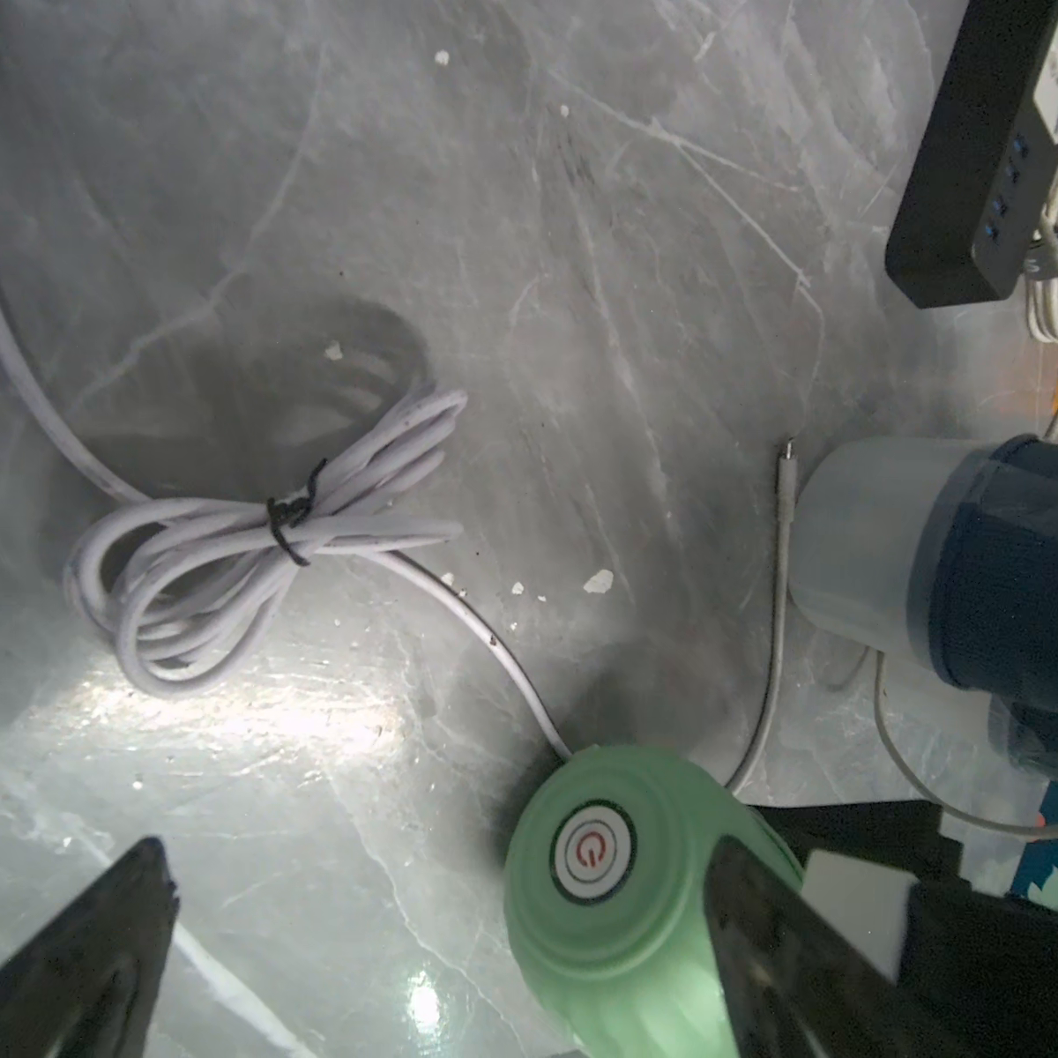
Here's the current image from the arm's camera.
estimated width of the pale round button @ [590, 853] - 0.024m
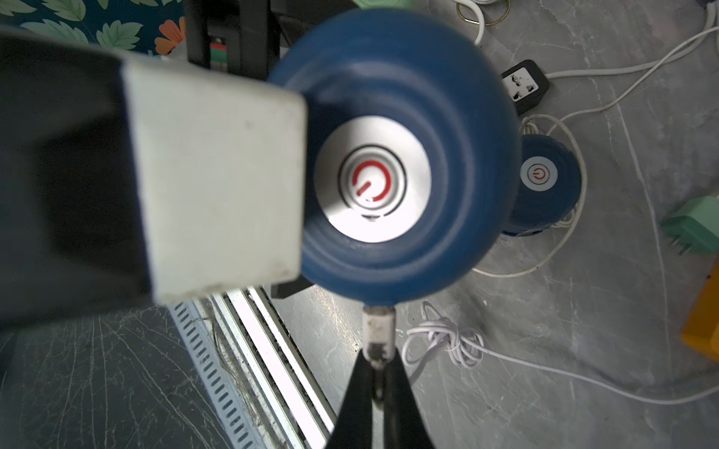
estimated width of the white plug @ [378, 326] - 0.011m
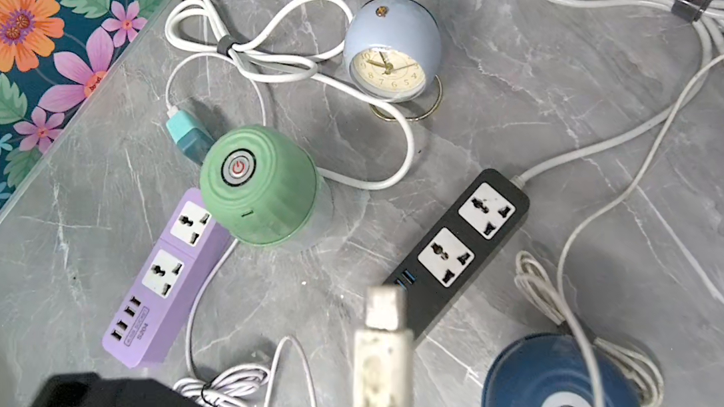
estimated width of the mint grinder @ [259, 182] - 0.083m
